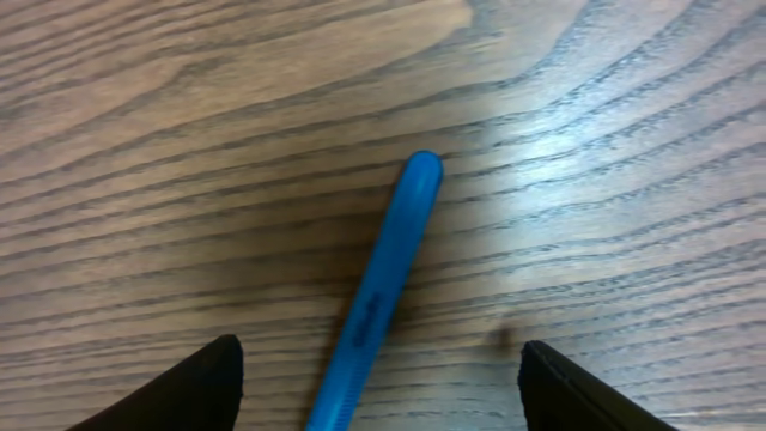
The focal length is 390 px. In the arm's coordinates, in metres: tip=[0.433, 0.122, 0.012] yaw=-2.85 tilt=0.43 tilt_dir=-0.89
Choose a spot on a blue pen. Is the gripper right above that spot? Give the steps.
Blue pen: at (389, 275)
Going straight down, the gripper lands at: (385, 343)
Offset right in the image: about 0.001 m
Offset up in the image: about 0.018 m
Image right, in the arm's axes = (cos(yaw), sin(yaw)) = (cos(-2.85), sin(-2.85)) = (-0.958, -0.287)
Image up, in the arm's axes = (-sin(yaw), cos(yaw)) = (0.287, -0.958)
Move = offset right * image right + offset up * image up = 0.001 * (-0.958, -0.287) + 0.018 * (0.287, -0.958) = (0.004, -0.018) m
New position = tip + move = (0.433, 0.122) + (0.004, -0.018) = (0.437, 0.104) m
Length of the move = sqrt(0.004^2 + (-0.018)^2) = 0.018 m
Lined up (within 0.02 m)? 0.018 < 0.02, so yes
